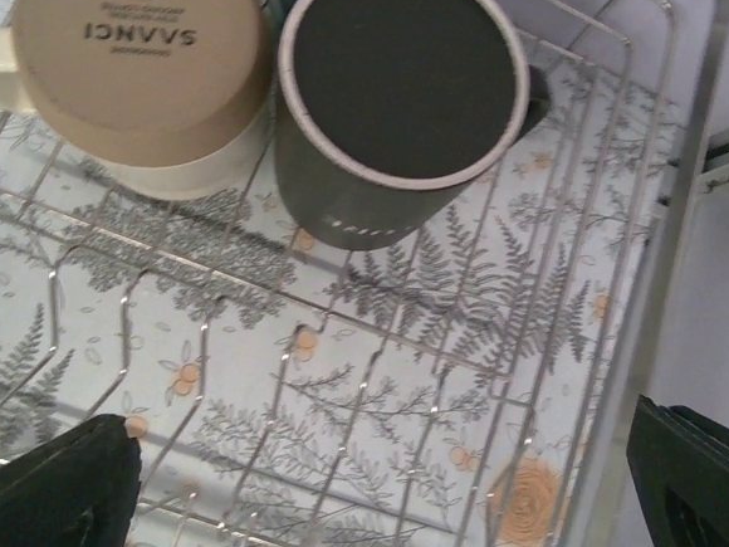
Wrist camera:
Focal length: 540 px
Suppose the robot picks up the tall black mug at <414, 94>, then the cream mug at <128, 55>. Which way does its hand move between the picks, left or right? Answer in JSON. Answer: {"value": "left"}
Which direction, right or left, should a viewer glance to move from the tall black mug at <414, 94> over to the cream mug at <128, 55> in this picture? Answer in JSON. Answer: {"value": "left"}
